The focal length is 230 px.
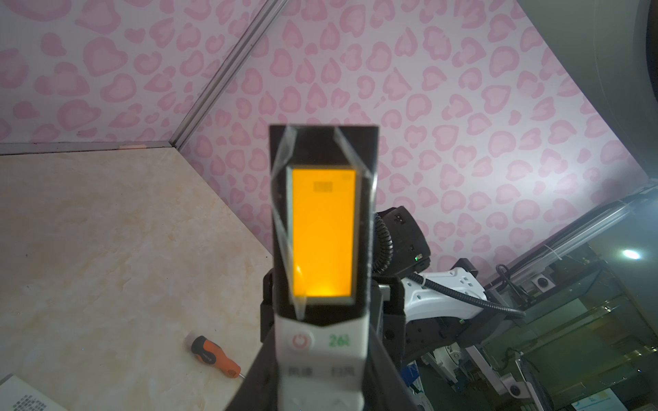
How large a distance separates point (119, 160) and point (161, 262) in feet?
0.881

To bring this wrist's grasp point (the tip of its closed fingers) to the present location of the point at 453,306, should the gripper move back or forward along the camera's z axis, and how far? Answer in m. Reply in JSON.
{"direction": "forward", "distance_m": 0.229}

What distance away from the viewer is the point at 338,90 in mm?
684

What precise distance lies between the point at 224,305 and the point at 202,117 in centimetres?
55.1

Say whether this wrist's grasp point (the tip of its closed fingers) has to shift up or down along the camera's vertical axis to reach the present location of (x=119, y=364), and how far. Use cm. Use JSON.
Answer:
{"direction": "down", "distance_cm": 16.1}

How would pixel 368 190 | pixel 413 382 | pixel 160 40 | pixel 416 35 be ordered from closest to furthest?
pixel 368 190 < pixel 160 40 < pixel 416 35 < pixel 413 382

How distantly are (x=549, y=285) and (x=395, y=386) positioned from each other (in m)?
0.865

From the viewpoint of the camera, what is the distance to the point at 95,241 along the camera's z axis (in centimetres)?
39.9

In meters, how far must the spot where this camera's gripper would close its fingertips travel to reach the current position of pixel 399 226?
0.153

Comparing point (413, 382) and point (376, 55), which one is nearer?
point (376, 55)

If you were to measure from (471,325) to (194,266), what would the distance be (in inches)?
21.99

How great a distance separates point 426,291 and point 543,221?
662 millimetres

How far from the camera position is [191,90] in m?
0.658

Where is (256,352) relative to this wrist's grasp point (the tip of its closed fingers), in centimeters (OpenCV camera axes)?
(-13.8, 25.0, 40.7)

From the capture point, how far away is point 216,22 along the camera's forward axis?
55.1 centimetres

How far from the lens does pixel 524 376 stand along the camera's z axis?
637 mm

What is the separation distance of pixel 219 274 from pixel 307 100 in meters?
0.520

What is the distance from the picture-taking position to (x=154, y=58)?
50.0 cm

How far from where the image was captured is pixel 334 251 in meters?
0.067

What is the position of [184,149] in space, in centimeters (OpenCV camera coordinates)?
(-46.8, -18.1, 79.2)

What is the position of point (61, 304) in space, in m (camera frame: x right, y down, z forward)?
(-0.361, 0.129, 0.320)

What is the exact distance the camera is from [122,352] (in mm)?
336

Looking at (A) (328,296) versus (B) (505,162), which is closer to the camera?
(A) (328,296)

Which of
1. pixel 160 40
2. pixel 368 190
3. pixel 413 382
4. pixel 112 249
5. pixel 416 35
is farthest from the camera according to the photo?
pixel 413 382

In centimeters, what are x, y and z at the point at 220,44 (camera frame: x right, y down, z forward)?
(-26.7, -40.3, 61.5)

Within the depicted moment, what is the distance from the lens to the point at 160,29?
0.465 meters

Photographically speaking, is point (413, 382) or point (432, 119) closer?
point (432, 119)
